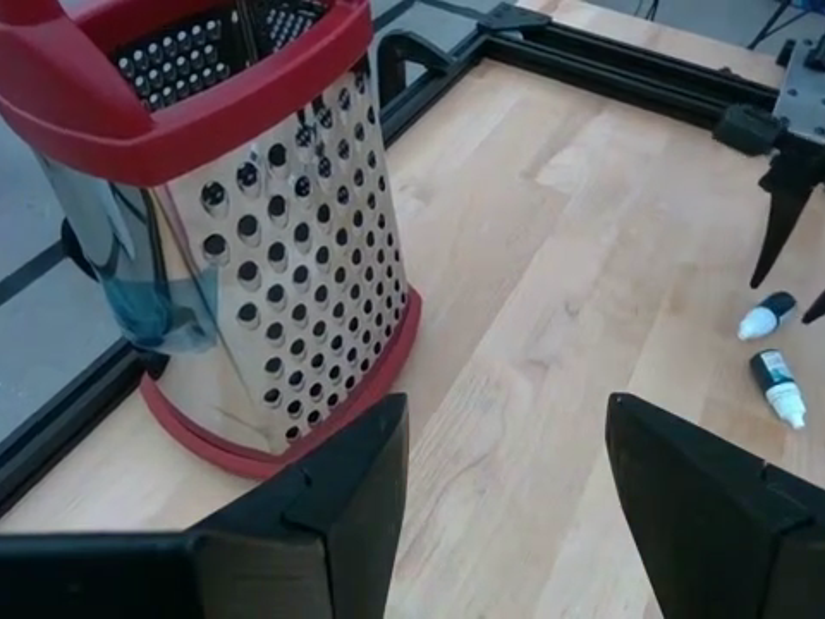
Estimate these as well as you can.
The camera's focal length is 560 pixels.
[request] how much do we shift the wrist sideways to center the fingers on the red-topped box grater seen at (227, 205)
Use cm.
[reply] Compared with the fingertips, the red-topped box grater seen at (227, 205) sits off to the side by 8.2 centimeters left.
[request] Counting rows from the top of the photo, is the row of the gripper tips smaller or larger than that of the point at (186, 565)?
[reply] The row number is smaller for the gripper tips.
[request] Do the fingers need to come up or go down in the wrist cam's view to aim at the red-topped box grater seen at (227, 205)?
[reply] In the gripper's camera frame, the direction toward the red-topped box grater seen at (227, 205) is up.
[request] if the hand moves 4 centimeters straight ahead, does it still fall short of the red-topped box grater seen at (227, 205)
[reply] yes
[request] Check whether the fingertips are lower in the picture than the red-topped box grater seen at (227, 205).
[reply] Yes.
